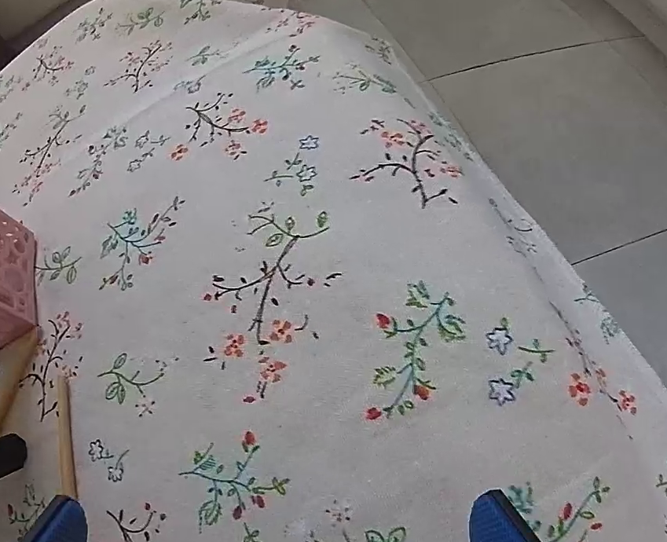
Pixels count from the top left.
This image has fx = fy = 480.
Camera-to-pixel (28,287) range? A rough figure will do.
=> Roughly 23 cm
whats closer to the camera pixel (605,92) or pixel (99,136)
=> Pixel (99,136)
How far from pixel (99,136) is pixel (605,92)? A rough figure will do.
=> Roughly 58 cm
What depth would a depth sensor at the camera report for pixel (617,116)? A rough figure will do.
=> Roughly 51 cm
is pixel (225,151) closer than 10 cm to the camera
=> No
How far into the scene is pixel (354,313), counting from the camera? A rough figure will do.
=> Roughly 18 cm
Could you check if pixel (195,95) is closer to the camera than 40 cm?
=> Yes
